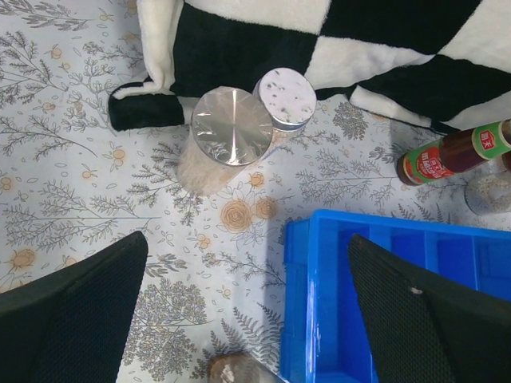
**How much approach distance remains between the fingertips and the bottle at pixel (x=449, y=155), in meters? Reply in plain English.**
Projected onto the approach axis, the distance from the fingertips to the bottle at pixel (x=449, y=155) comes to 0.235 meters.

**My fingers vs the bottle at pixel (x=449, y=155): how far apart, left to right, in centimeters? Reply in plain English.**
Centering the tool tip on the bottle at pixel (x=449, y=155) calls for a sideways translation of 25.1 centimeters right.

